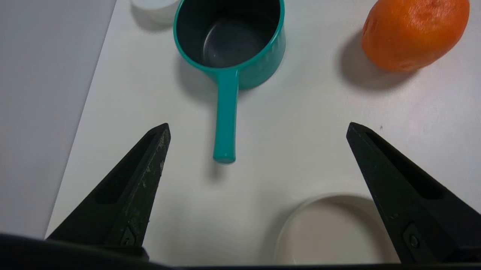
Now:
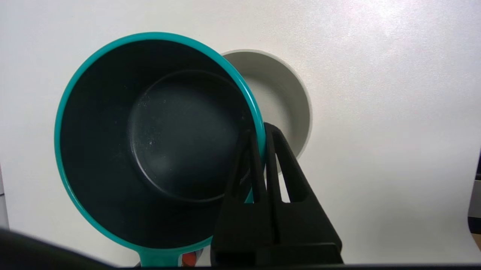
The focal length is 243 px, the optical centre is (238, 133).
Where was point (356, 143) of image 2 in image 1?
out of view
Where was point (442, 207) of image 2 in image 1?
out of view
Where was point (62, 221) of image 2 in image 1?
out of view
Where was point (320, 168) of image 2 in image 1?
out of view
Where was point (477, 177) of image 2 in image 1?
out of view
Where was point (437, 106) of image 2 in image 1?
out of view
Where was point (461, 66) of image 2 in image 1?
out of view
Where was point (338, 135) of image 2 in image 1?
out of view
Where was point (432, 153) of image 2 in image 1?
out of view
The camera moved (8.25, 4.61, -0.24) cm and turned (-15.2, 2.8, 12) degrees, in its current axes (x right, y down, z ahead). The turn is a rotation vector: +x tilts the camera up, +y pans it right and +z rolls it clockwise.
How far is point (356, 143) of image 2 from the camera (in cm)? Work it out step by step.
In image 1: out of view, so can't triangulate
Depth ≈ 24.4 cm
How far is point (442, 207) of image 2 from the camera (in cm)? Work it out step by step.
In image 1: out of view, so can't triangulate
Depth ≈ 23.6 cm
